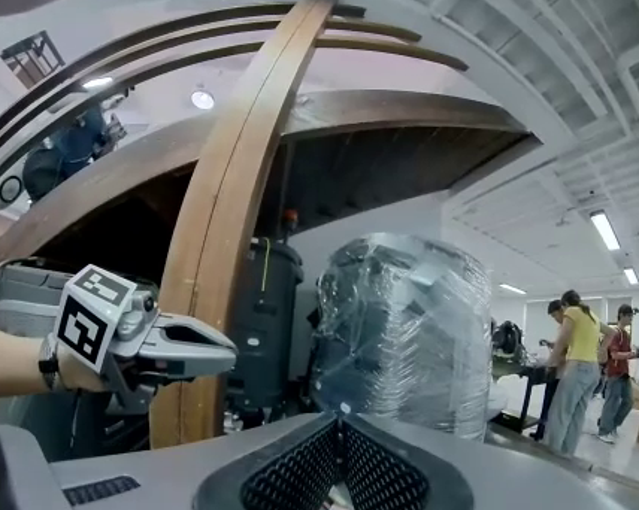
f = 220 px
What's the depth to point column 454, row 293?
700 millimetres
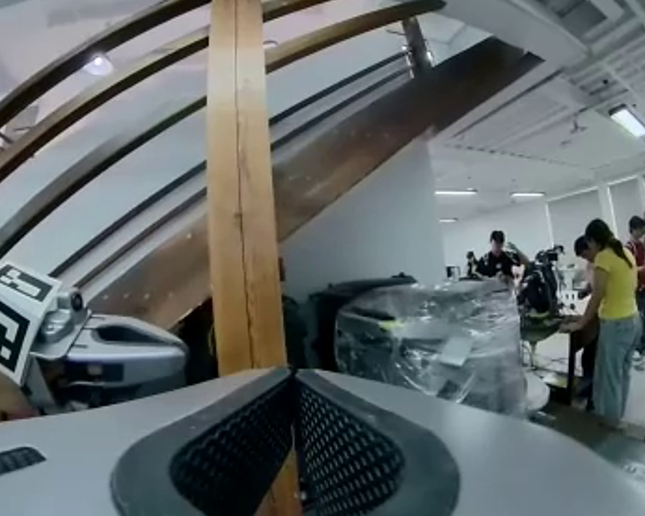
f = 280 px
What's the depth to point column 349, row 325?
1127 millimetres
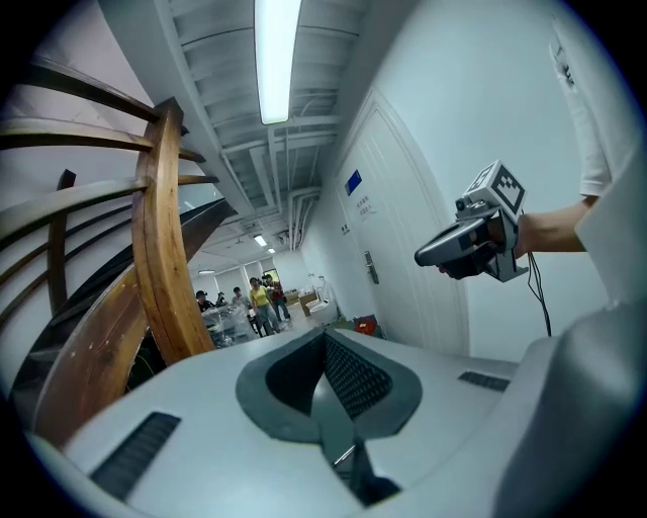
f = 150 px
What's the depth to point column 404, row 283?
1112 millimetres
